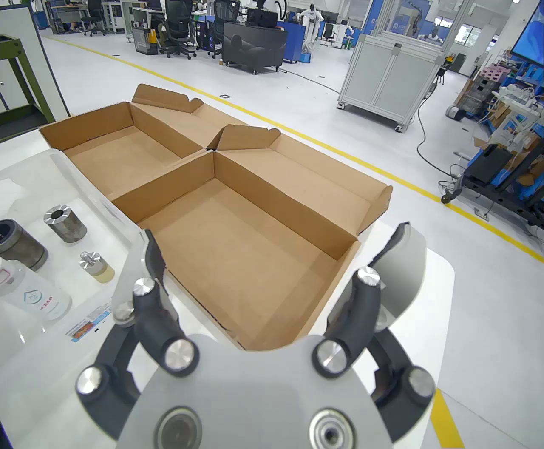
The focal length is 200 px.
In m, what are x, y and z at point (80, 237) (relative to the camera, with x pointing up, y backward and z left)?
(-0.034, -0.331, 0.306)

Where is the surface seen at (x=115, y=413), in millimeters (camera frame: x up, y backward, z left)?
(-61, -57, 45)

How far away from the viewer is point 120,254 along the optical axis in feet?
1.06

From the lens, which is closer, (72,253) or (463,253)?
(72,253)

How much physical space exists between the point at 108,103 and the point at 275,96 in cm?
202.2

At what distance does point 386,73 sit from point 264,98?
157.9cm

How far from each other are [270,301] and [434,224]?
1.69 meters

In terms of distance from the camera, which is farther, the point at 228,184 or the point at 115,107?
the point at 115,107

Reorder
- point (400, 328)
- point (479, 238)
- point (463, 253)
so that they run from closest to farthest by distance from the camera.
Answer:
point (400, 328)
point (463, 253)
point (479, 238)

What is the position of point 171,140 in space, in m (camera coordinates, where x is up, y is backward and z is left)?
(0.183, -0.487, 0.223)

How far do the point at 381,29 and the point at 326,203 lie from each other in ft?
10.44

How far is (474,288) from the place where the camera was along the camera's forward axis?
1.10 meters

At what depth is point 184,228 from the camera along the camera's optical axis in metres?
0.37

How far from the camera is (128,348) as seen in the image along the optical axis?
0.257 feet

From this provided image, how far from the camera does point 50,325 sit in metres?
0.25

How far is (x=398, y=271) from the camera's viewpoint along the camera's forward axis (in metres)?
0.08

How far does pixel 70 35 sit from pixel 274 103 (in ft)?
19.20

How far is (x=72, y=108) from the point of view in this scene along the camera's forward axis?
186.9cm

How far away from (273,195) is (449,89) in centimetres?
718.2

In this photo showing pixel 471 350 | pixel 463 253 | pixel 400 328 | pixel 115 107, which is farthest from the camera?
pixel 463 253

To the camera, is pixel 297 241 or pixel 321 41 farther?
pixel 321 41

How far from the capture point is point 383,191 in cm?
47.1

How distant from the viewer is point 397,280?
83 millimetres
